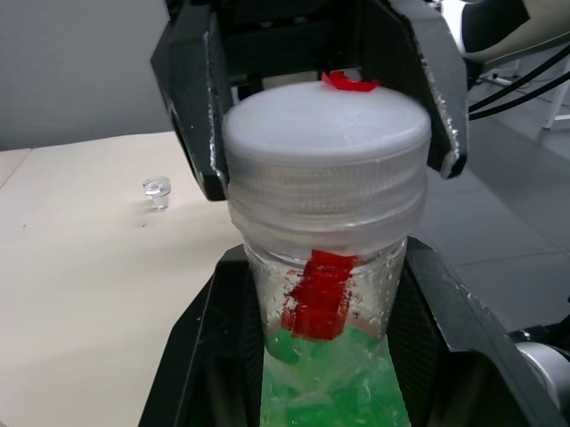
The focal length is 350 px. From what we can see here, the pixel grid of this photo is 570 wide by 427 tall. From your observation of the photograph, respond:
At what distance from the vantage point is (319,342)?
0.068 meters

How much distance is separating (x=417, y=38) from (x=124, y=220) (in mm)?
367

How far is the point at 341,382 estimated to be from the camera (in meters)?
0.078

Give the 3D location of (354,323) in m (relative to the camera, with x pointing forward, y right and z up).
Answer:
(0.067, 0.013, -0.021)

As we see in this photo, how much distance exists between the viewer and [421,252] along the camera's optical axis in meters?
0.072

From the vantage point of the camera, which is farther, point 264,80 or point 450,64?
point 264,80

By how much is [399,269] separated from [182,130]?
47 mm

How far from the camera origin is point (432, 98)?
6.2cm

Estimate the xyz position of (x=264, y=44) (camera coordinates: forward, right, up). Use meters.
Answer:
(0.107, -0.006, 0.052)

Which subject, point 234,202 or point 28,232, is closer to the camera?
point 234,202

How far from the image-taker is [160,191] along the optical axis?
1.246 ft

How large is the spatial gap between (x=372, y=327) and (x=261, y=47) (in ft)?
0.283

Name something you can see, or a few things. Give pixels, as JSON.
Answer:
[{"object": "small clear stopper", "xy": [157, 189]}]

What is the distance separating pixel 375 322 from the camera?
0.069 metres

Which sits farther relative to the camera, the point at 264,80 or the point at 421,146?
the point at 264,80

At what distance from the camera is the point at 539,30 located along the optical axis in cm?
21.2

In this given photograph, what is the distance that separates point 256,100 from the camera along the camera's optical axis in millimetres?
64

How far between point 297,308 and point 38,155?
593 millimetres
